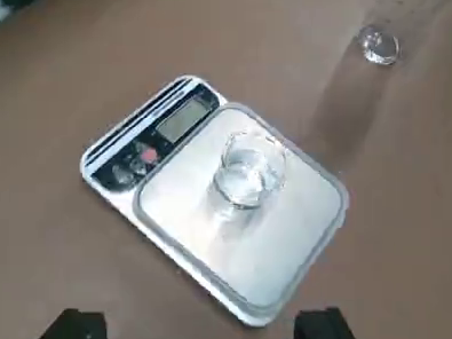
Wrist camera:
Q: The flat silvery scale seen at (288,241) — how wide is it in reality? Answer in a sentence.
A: Measured across, the flat silvery scale seen at (288,241) comes to 7.9 inches.
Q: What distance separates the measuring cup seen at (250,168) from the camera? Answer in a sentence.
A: The measuring cup seen at (250,168) appears at a camera distance of 15.1 inches.
